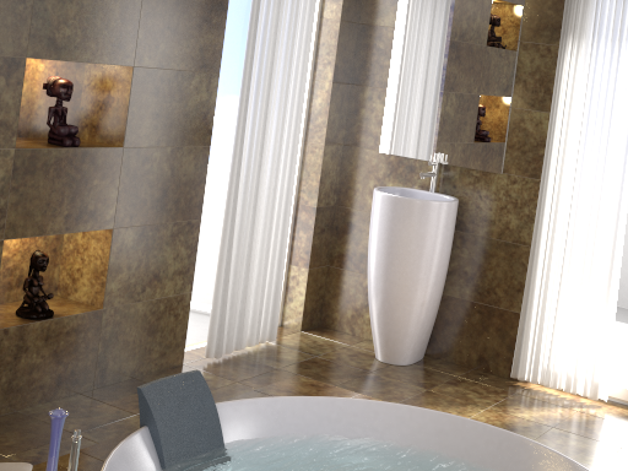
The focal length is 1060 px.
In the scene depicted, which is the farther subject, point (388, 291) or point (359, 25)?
point (359, 25)

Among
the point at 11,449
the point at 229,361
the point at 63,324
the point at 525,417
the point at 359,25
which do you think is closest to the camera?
the point at 11,449

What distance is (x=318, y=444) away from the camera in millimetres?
4279

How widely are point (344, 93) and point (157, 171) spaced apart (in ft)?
5.07

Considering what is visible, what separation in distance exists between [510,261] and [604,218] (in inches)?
22.9

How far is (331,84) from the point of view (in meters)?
5.97

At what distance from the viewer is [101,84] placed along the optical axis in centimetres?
476

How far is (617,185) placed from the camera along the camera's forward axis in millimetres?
5288

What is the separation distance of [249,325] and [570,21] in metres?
2.31

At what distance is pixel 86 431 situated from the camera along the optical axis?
4.43m

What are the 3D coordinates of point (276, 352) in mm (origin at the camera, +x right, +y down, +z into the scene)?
(-187, 598, 5751)

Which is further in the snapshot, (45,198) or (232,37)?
(232,37)

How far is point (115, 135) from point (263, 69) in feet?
3.15

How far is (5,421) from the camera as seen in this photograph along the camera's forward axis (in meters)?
4.44

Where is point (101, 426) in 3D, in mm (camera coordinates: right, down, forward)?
(-839, 742, 4492)

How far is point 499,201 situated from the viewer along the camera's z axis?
567 centimetres

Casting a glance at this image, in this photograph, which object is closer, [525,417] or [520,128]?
[525,417]

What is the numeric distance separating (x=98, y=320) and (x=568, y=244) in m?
2.35

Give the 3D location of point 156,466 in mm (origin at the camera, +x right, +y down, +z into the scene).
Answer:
(-536, 783, 3898)

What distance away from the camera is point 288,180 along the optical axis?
5718 millimetres

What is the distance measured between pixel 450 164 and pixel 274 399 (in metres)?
1.97

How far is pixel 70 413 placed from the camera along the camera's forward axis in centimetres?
459

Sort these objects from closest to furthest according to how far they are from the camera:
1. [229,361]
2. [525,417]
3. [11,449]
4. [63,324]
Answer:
[11,449] < [63,324] < [525,417] < [229,361]
